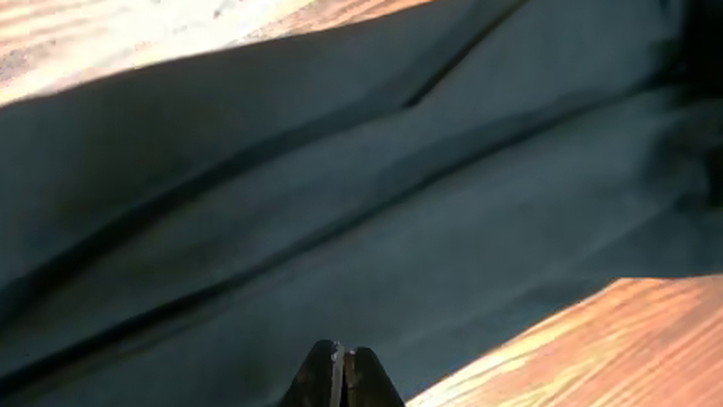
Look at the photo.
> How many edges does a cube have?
A cube has 12 edges.
> Give the depth of the black garment @ (x=310, y=164) relative to the camera. Use a full sentence.
Relative to the camera, the black garment @ (x=310, y=164) sits at a depth of 18.8cm.
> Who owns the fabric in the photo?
Can't tell from the photo.
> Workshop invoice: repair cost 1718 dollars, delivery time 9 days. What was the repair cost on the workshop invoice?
The repair cost was 1718 dollars.
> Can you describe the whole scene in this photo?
A dark, wrinkled piece of fabric is spread across a wooden surface with visible grain. The tips of a dark gripper show at the bottom edge. The picture is somewhat blurry, and the wood can be seen at the upper left and lower right.
